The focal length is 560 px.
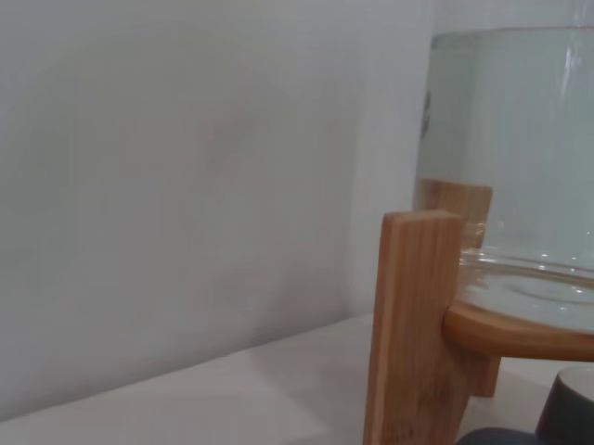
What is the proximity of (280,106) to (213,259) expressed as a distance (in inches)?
4.69

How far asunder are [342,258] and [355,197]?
5.4 cm

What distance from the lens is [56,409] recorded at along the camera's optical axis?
334 mm

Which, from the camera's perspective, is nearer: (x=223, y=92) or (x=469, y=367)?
(x=469, y=367)

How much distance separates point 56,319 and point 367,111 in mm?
279

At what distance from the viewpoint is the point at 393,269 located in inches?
9.08

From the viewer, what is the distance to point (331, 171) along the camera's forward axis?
17.79 inches

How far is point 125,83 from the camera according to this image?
32.8 centimetres

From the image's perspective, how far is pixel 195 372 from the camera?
38.5cm

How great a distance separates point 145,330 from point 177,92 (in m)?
0.16

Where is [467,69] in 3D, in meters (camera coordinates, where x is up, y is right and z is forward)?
(0.067, 0.075, 0.242)

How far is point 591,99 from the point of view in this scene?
0.23 meters

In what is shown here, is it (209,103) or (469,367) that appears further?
(209,103)

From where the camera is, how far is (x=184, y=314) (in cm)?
39.4

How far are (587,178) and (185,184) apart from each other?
0.23m

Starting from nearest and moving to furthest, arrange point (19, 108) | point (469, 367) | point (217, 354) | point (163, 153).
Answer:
point (469, 367), point (19, 108), point (163, 153), point (217, 354)

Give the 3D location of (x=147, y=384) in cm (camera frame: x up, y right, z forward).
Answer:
(-10.3, -9.3, 36.7)

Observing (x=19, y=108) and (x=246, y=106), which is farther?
(x=246, y=106)

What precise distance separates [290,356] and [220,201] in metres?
0.13

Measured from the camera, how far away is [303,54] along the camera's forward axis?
0.41m

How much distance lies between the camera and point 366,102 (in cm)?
45.8

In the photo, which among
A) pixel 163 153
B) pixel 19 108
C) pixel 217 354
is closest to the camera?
pixel 19 108

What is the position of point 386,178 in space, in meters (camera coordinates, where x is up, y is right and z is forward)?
(0.042, 0.084, 0.498)
